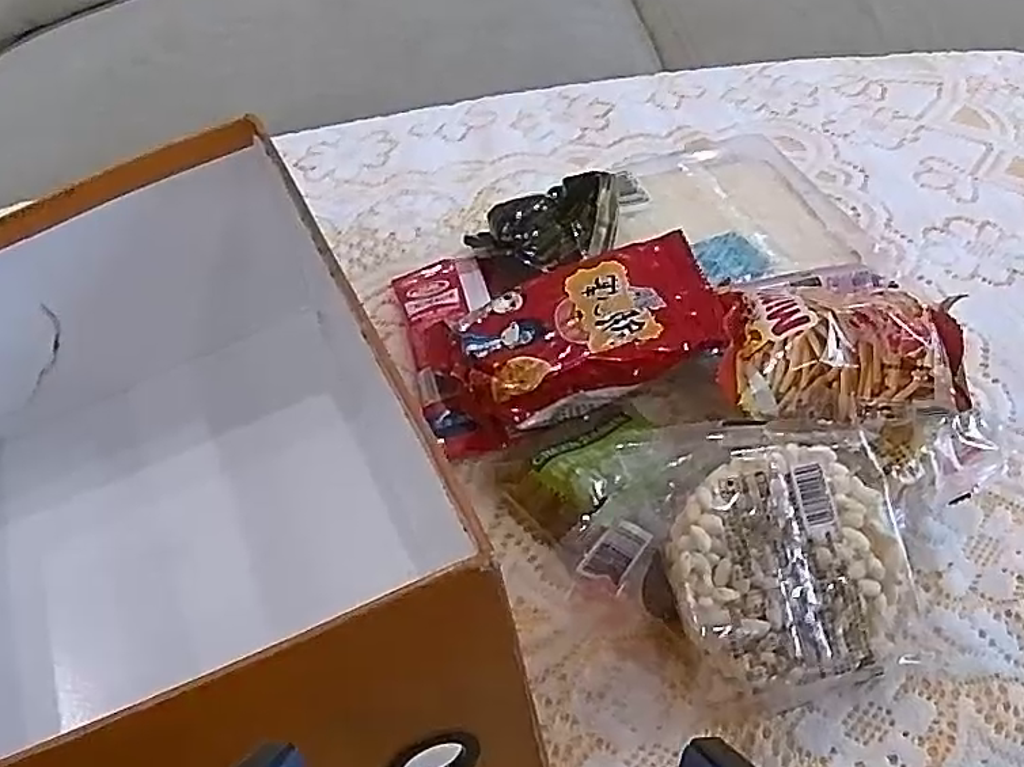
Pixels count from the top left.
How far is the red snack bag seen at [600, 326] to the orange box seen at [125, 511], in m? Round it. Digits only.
0.22
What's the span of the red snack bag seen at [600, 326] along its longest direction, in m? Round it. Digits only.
0.10
